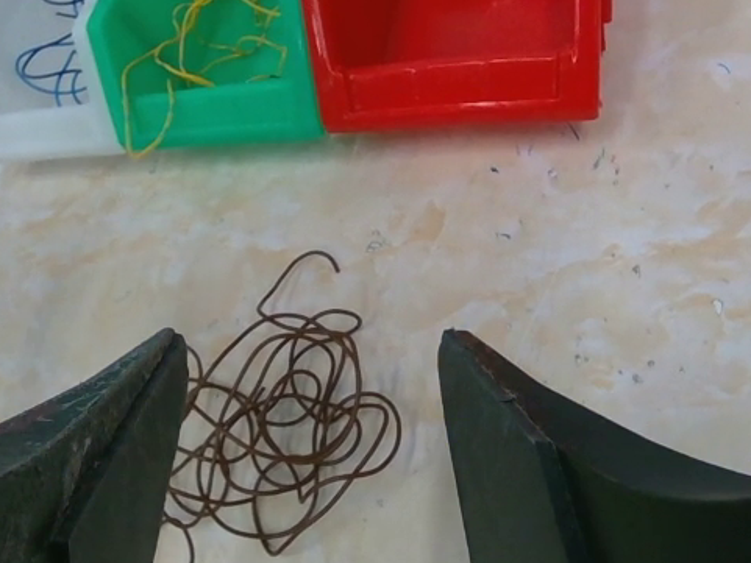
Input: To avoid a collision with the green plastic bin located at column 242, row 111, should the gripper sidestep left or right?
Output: right
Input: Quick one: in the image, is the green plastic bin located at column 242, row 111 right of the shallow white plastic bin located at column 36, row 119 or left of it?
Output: right
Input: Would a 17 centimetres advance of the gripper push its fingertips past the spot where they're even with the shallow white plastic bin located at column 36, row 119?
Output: no
